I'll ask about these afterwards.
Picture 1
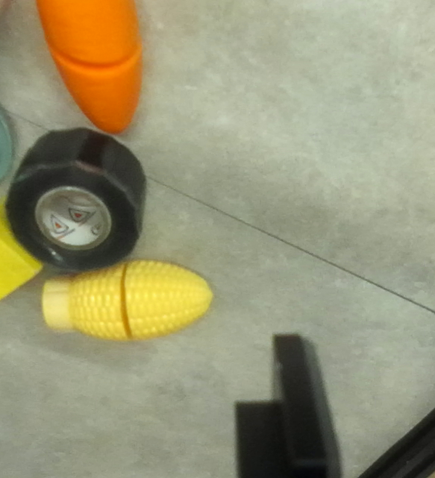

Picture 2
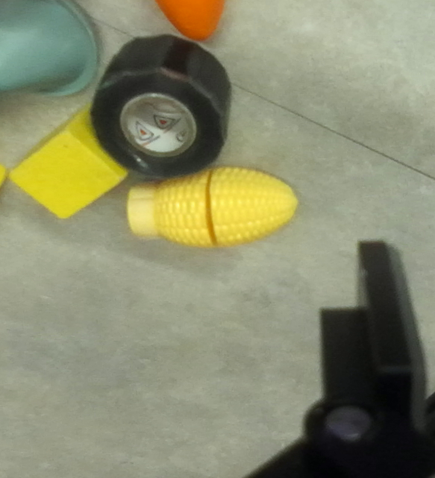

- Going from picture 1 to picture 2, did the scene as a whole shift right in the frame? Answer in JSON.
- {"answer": "yes"}
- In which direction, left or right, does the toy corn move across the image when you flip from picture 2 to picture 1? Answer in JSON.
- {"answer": "left"}
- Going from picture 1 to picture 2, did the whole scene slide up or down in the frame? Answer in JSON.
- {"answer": "up"}
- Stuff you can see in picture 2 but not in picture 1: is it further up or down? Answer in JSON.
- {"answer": "down"}
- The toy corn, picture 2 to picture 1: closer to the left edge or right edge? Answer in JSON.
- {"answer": "left edge"}
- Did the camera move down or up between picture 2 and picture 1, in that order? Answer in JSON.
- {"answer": "up"}
